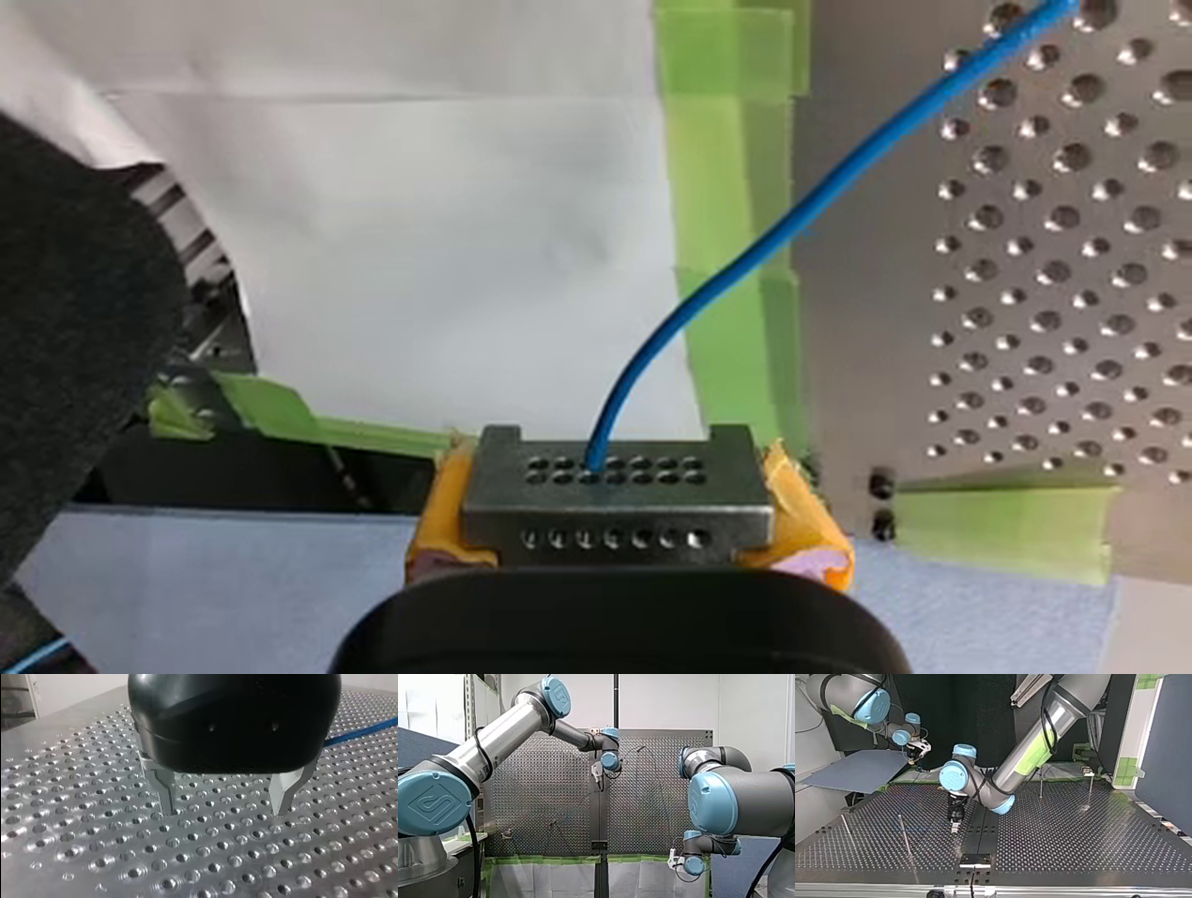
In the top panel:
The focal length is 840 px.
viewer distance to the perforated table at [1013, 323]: 27.6 cm
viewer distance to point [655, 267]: 31.1 cm
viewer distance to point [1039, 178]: 23.8 cm
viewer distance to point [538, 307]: 35.0 cm
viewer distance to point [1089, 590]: 36.9 cm
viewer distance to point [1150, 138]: 22.0 cm
